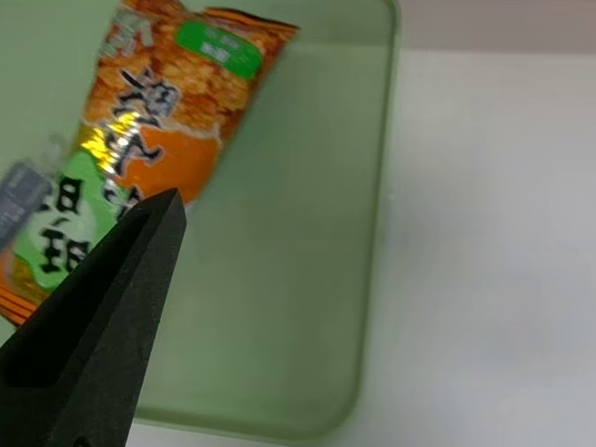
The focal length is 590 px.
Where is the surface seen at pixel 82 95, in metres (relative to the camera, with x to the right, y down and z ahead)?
(-0.134, -0.080, 0.386)

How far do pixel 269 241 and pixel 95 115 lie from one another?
111 millimetres

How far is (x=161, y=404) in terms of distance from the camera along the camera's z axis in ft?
1.092

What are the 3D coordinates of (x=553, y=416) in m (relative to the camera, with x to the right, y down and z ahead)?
(0.128, 0.097, 0.282)

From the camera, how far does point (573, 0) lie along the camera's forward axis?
324 mm

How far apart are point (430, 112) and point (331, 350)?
5.68 inches

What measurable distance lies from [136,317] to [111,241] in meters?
0.014

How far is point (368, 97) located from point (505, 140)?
3.20 inches

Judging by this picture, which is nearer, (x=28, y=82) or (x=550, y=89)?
(x=550, y=89)

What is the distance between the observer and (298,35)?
14.13 inches

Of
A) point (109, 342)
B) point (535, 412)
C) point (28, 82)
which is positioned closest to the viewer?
point (109, 342)

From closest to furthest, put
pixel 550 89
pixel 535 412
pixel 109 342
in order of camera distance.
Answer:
pixel 109 342 < pixel 535 412 < pixel 550 89

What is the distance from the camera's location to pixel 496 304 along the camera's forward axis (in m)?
0.300

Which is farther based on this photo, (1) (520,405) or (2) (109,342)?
(1) (520,405)

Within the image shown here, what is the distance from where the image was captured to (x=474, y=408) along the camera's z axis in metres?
0.293

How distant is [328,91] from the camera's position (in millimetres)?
347

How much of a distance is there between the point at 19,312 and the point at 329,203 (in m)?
0.183

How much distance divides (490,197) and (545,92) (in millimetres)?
67

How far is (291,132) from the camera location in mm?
347

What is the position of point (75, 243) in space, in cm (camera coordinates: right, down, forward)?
(-10.9, 1.0, 30.4)

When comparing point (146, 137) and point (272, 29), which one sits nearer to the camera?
point (146, 137)

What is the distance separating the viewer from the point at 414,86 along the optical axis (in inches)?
13.25

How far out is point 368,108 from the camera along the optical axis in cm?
33.9
